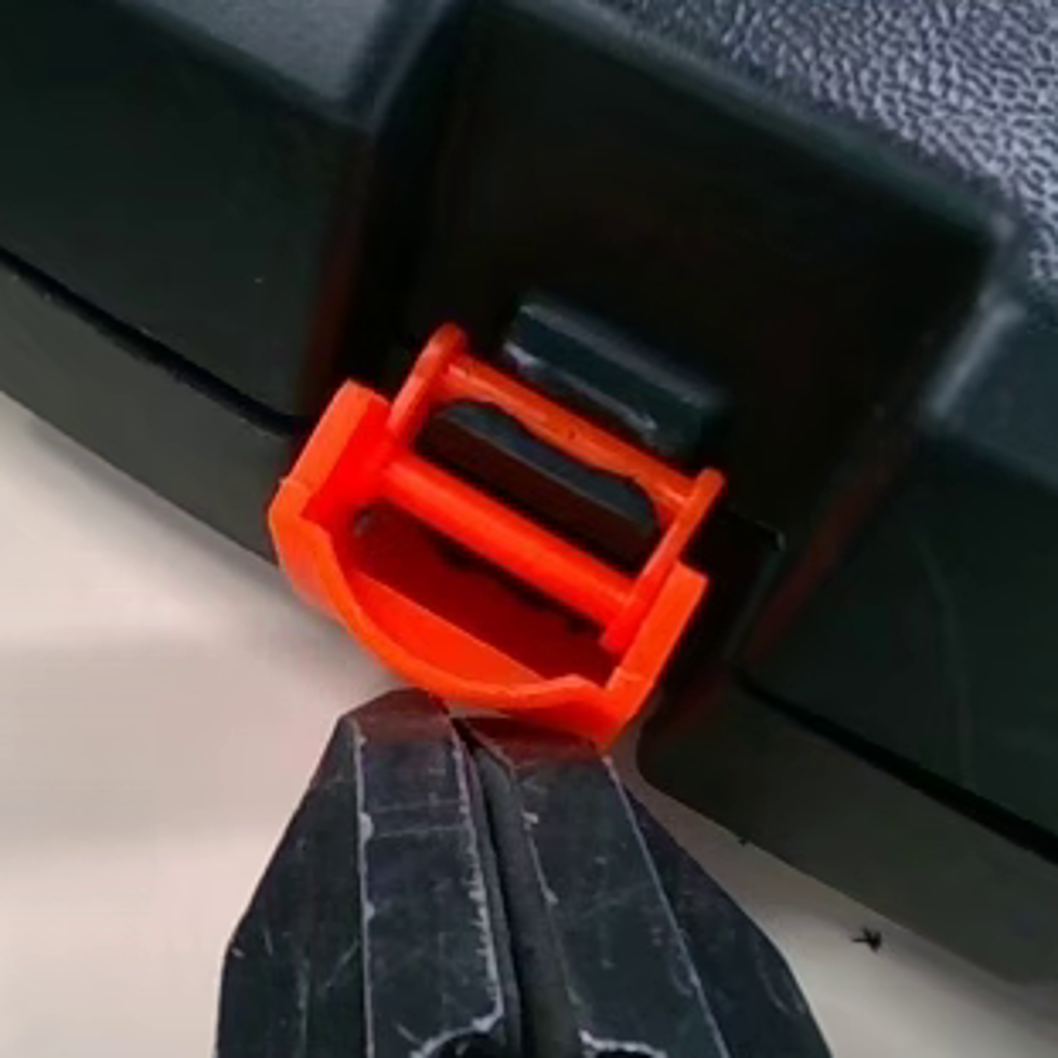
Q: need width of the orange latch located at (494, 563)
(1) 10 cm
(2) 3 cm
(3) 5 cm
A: (2)
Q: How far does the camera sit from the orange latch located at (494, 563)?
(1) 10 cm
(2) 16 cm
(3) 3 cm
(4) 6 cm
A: (1)
